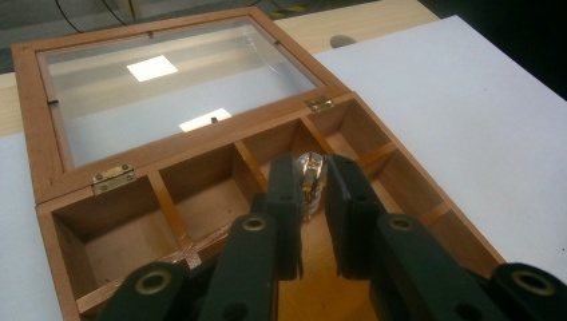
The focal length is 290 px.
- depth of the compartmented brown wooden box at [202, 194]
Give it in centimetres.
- In this image, the depth of the compartmented brown wooden box at [202, 194] is roughly 24.7 cm.
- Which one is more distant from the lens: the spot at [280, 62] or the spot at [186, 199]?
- Of the two, the spot at [280, 62] and the spot at [186, 199], the farther is the spot at [280, 62].
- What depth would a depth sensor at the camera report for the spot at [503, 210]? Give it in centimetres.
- The spot at [503, 210] lies at roughly 30.6 cm from the camera.
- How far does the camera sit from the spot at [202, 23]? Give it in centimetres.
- Measured from the camera, the spot at [202, 23] is 33.5 cm away.
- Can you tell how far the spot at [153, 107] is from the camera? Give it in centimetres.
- The z-distance from the camera to the spot at [153, 107] is 28.2 cm.
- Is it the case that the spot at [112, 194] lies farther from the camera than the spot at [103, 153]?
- No
